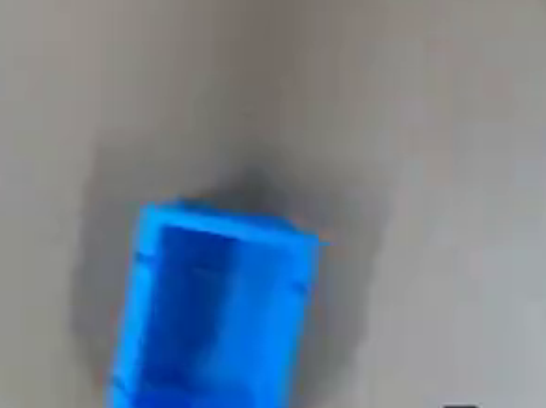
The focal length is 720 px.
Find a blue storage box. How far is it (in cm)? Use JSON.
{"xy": [222, 278], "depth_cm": 54.8}
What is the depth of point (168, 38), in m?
0.525
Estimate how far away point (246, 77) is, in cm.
53.0
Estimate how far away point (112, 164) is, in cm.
53.6
